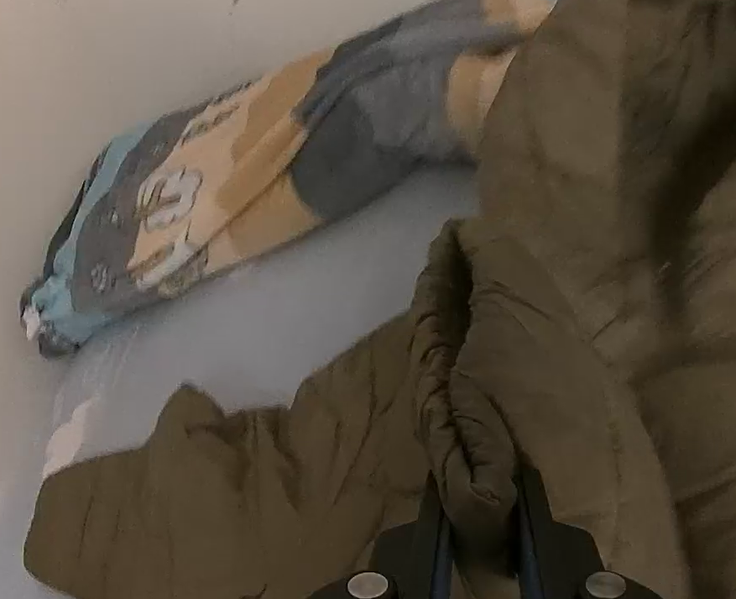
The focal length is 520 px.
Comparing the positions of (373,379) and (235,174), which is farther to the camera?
(235,174)

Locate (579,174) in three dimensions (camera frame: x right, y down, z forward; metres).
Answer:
(0.111, -0.070, 0.258)

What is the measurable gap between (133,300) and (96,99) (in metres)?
0.625

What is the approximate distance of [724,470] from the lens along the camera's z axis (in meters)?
0.158

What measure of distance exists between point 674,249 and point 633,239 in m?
0.024

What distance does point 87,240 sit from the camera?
73.1 centimetres

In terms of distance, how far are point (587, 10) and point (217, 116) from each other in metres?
0.640

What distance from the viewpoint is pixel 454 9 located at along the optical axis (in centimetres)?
50.6

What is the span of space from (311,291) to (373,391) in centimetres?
21.7

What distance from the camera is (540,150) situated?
26.7 centimetres

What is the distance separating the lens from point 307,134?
0.517 m

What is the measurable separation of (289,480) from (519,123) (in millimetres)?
246

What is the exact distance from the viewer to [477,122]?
430 mm

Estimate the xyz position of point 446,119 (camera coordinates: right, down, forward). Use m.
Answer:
(0.065, -0.163, 0.446)

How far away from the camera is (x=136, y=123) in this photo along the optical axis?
1.096 metres

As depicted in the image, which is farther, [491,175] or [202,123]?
[202,123]

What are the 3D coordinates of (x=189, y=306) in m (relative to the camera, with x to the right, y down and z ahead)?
(-0.236, 0.005, 0.655)

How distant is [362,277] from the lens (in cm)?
48.2

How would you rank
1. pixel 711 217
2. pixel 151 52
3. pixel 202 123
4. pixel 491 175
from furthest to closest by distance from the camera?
pixel 151 52
pixel 202 123
pixel 491 175
pixel 711 217

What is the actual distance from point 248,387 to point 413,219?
22.2cm

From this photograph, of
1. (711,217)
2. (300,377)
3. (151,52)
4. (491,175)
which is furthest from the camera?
(151,52)

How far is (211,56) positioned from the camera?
0.973m

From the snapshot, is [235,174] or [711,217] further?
[235,174]
